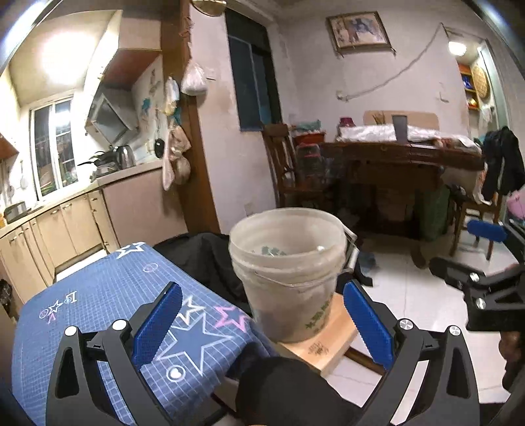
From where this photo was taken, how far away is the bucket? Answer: 12.7 inches.
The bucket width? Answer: 7.9 inches.
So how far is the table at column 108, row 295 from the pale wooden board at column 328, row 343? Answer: 20.8 inches.
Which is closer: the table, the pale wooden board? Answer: The table.
